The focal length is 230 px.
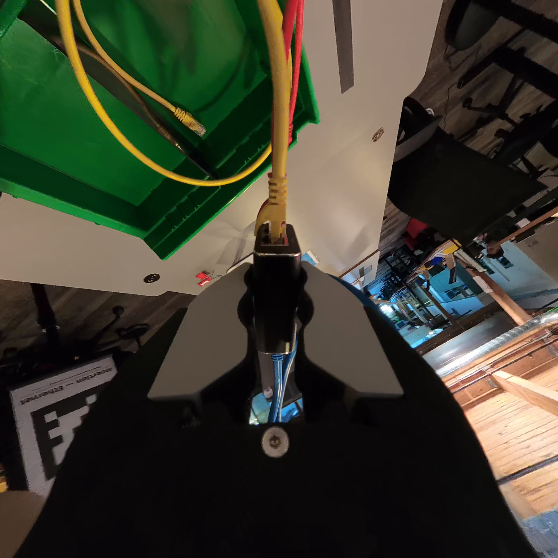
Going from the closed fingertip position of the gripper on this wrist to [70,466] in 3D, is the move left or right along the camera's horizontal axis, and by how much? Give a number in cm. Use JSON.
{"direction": "left", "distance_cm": 4.3}

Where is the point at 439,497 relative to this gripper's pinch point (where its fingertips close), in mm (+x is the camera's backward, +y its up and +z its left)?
(103, -47, -30)

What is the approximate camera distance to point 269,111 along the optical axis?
296 mm

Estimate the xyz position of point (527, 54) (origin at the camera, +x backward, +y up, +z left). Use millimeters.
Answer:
(-1844, 1768, -1961)

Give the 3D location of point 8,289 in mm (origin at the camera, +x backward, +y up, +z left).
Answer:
(-1178, -53, 1360)

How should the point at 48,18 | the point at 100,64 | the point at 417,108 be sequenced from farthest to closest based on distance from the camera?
1. the point at 417,108
2. the point at 100,64
3. the point at 48,18

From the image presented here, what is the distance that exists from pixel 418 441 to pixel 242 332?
5.7 cm

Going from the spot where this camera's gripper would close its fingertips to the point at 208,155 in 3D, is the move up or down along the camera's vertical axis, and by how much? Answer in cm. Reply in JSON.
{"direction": "up", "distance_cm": 16.3}

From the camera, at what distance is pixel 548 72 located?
4.817ft

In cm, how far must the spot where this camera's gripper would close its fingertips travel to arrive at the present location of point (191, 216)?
23.5

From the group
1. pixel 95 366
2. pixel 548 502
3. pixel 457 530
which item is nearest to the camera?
pixel 457 530

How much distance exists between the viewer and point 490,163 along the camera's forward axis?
2.817 ft

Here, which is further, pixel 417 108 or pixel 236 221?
pixel 417 108

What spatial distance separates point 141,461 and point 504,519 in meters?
0.070

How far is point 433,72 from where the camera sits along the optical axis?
147.6cm

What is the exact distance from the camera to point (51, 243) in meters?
0.339

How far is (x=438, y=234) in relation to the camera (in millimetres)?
4068

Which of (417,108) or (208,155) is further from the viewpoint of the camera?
(417,108)

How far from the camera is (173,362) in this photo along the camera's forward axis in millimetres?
72

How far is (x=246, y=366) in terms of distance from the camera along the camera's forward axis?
0.235 feet

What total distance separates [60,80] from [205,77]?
13.7 cm

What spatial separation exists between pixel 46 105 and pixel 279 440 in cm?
34.3

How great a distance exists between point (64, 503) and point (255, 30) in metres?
0.359

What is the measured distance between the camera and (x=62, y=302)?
1.436 metres

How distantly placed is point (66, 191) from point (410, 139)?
936 mm

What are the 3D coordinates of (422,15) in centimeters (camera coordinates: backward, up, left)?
(-35.1, 39.5, -21.5)

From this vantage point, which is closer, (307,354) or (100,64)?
(307,354)
